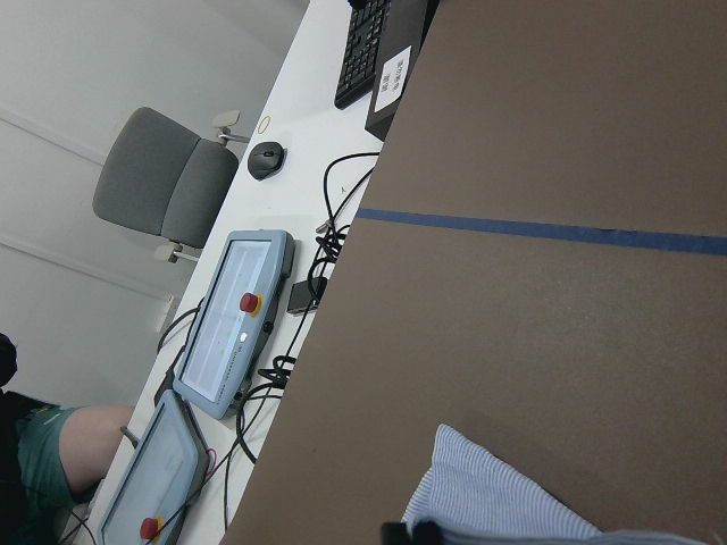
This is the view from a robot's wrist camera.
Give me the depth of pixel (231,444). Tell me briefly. Roughly 76 cm from the viewpoint.
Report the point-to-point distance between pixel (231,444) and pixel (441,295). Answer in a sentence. They're about 50 cm apart.
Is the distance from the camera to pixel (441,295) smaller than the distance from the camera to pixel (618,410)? no
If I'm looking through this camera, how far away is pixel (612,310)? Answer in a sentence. It's roughly 29 cm from the lens.
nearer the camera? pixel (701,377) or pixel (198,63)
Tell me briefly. pixel (701,377)
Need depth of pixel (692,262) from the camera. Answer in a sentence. Pixel (692,262) sits about 27 cm away.
